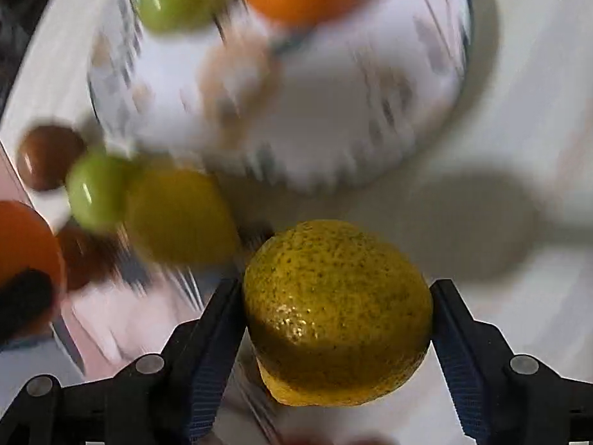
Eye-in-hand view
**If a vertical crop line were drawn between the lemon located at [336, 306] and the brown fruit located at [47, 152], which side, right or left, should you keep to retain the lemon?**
right

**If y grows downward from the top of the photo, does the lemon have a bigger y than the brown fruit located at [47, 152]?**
yes

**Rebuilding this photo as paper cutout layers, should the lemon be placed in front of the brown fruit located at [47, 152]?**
yes

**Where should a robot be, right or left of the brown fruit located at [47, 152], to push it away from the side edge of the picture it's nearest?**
left

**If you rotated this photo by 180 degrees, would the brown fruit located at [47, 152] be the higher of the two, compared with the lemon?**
no

